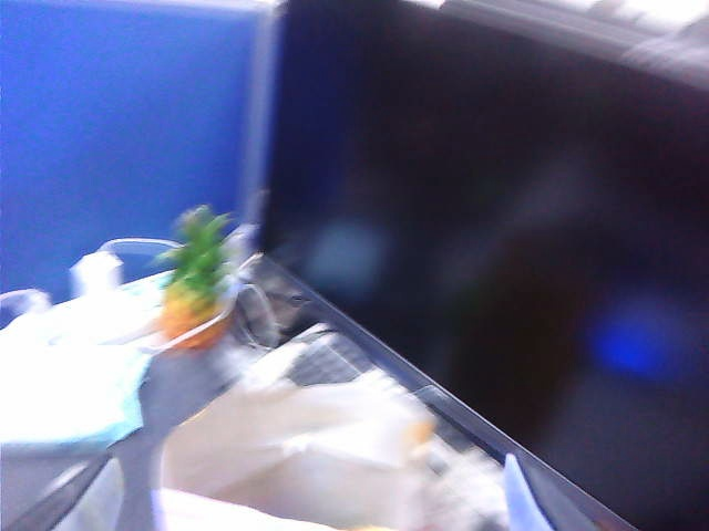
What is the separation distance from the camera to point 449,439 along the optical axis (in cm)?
65.1

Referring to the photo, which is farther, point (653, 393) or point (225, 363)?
point (225, 363)

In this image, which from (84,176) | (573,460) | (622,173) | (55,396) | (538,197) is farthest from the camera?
(84,176)

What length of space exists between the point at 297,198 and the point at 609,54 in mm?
353

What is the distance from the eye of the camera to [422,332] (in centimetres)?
52.9

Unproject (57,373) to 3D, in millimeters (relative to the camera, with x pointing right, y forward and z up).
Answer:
(-362, 603, -131)

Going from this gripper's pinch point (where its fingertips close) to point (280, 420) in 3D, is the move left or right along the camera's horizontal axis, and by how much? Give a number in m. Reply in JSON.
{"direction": "left", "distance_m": 0.054}

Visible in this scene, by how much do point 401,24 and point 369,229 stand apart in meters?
0.197

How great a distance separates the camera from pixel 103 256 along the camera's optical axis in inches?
30.07

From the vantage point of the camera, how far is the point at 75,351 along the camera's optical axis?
0.683m

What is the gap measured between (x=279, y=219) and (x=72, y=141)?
30.4 centimetres

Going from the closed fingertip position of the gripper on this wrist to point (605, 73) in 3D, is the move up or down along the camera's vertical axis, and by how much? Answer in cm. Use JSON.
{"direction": "up", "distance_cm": 16.9}

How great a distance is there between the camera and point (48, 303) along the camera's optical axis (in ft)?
2.449

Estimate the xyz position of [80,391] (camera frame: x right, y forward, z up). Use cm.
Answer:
(-32.8, 59.2, -14.9)

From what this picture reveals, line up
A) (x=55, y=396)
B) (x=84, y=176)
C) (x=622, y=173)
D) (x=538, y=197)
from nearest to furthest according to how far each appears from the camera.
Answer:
(x=622, y=173) → (x=538, y=197) → (x=55, y=396) → (x=84, y=176)

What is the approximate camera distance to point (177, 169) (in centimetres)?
80.5

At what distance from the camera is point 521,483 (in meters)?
0.087

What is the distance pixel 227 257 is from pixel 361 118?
0.310 metres

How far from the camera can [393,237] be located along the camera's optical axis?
20.29 inches

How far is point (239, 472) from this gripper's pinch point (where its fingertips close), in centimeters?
33.2

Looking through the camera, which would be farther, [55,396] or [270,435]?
[55,396]

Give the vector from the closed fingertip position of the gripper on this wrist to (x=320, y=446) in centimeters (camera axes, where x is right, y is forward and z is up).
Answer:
(-2.3, 30.3, -10.7)

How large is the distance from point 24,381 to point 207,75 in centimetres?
48.5

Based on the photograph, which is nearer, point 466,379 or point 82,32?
point 466,379

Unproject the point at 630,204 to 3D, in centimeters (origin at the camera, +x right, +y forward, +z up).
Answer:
(19.5, 36.6, 4.3)

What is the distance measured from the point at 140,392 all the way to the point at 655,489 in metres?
0.583

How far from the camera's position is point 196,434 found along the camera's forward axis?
0.349 m
